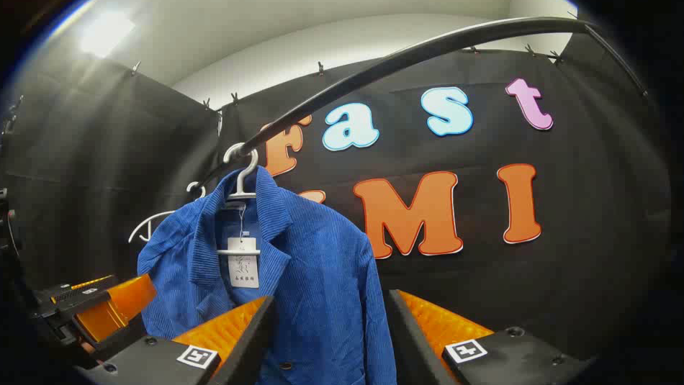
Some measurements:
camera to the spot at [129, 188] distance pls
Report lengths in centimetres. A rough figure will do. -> Maybe 70 cm.
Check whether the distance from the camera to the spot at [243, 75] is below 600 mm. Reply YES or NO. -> NO.
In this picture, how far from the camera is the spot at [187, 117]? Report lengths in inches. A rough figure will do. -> About 40 in from the camera.
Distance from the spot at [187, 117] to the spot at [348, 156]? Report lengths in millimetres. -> I'd say 946 mm.
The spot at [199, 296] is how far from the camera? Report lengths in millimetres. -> 283 mm or so.
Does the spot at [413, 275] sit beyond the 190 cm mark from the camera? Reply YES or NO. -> NO.
